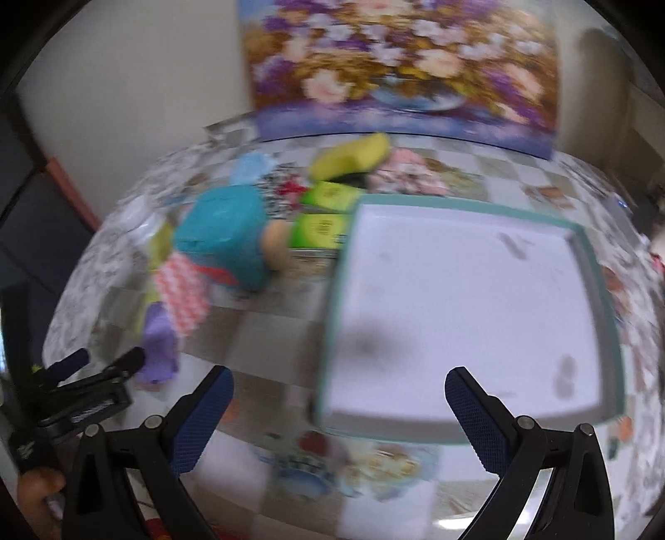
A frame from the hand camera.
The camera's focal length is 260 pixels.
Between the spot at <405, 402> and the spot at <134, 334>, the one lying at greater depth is the spot at <134, 334>.
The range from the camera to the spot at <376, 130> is 0.39 m.
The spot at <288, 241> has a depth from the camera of 0.26 m.
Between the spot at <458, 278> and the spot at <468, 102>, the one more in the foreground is the spot at <458, 278>.
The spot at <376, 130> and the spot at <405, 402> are 0.43 m apart.
